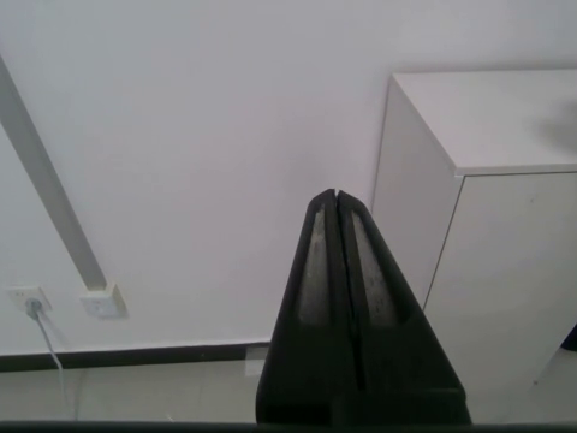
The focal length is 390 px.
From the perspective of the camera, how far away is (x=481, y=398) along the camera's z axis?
2.247 ft

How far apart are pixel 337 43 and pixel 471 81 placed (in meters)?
0.188

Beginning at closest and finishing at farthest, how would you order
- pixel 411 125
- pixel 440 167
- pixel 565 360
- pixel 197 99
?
pixel 440 167 → pixel 411 125 → pixel 197 99 → pixel 565 360

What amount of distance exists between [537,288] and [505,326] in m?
0.083

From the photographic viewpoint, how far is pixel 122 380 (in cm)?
96.6

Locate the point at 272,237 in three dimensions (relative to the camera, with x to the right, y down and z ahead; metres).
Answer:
(-0.030, 0.040, 0.747)

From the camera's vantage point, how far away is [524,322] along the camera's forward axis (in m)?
0.523

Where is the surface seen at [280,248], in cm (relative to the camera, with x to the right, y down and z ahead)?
(-1.4, 6.2, 76.7)

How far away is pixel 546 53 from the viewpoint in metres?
0.555

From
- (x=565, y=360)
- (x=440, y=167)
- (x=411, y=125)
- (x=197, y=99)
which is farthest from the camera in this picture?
(x=565, y=360)

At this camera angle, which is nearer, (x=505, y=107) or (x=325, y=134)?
(x=505, y=107)

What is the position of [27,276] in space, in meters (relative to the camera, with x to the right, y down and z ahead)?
(-0.511, 0.117, 0.785)

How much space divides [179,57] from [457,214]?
0.407 meters

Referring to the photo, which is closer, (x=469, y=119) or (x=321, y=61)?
(x=469, y=119)

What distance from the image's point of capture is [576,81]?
51.5cm

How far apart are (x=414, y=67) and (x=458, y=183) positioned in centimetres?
26.6

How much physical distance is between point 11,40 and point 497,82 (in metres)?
0.632

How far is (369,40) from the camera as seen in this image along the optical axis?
53.2 centimetres

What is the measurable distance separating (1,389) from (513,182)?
117.0 centimetres

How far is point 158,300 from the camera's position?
84.6 centimetres

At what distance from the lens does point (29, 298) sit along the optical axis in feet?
2.711

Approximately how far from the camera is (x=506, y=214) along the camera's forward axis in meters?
0.385

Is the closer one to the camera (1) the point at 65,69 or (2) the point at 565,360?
(1) the point at 65,69
